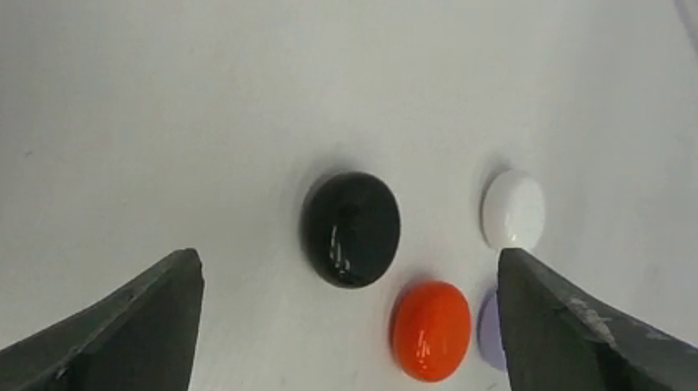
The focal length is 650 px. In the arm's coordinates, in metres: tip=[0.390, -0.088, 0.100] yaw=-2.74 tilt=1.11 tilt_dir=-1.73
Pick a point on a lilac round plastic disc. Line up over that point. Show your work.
Lilac round plastic disc: pixel (487, 340)
Where the gripper would land: (136, 236)
Gap right in the image: about 0.209 m
Gap up in the image: about -0.077 m
Image right, in the arm's axes = (cos(yaw), sin(yaw)) = (cos(-2.74), sin(-2.74)) = (-0.920, -0.391)
Image up, in the arm's axes = (-sin(yaw), cos(yaw)) = (0.391, -0.920)
Move = gap right * image right + gap up * image up = 0.209 * (-0.920, -0.391) + (-0.077) * (0.391, -0.920) = (-0.222, -0.011) m
Target = tip + move = (0.390, -0.088) + (-0.222, -0.011) = (0.168, -0.099) m
Distance to move = sqrt((-0.222)^2 + (-0.011)^2) = 0.222 m
Lined up before the move (within 0.02 m)? 0.222 >= 0.02, so no
